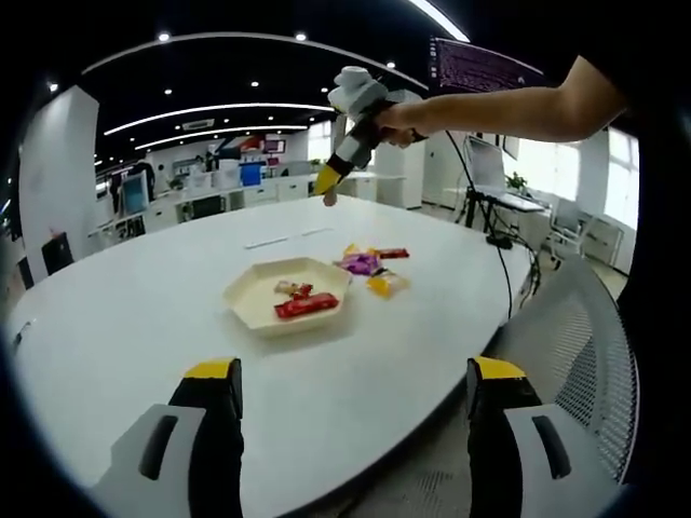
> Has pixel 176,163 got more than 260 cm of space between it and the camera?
Yes.
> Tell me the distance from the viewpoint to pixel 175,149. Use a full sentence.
Pixel 175,149 is at a depth of 452.2 cm.
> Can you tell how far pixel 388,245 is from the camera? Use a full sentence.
In this image, the depth of pixel 388,245 is roughly 61.2 cm.
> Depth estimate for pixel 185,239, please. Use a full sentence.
Pixel 185,239 appears at a camera distance of 66.8 cm.
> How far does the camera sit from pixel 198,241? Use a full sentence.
Relative to the camera, pixel 198,241 sits at a depth of 64.2 cm.
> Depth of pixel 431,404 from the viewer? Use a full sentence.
Pixel 431,404 sits 19.6 cm from the camera.
